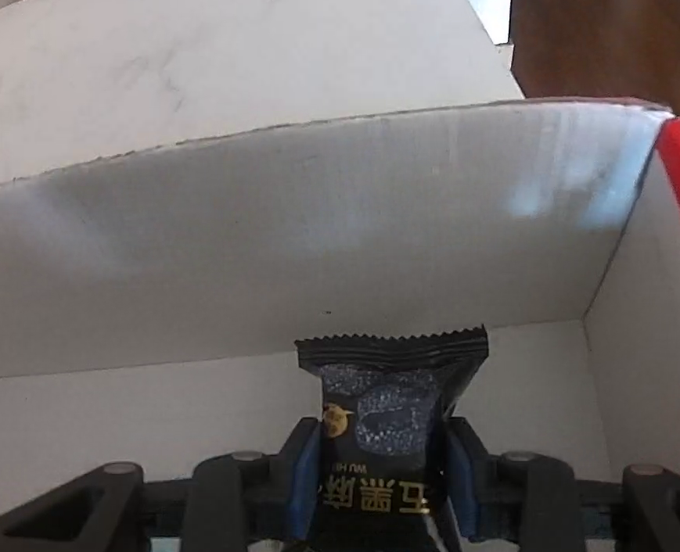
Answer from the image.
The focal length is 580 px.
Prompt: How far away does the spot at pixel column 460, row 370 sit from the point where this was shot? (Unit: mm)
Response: 136

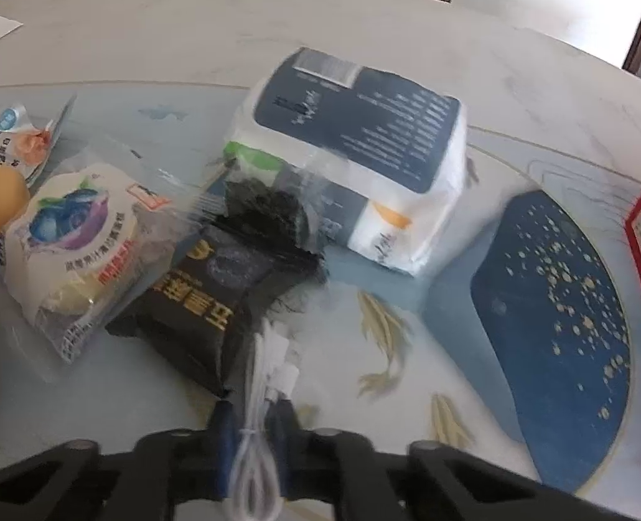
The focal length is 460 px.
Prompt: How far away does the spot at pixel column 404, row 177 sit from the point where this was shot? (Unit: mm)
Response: 203

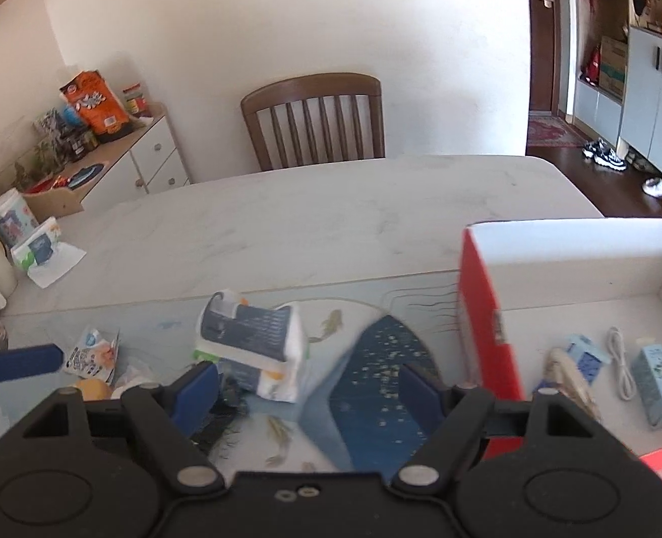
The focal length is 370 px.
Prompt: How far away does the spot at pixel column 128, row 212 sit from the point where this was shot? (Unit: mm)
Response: 645

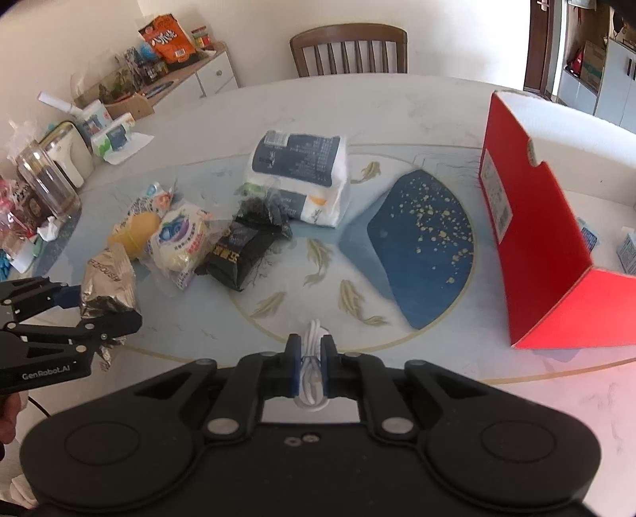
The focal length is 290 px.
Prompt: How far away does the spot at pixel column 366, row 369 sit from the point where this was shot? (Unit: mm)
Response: 85

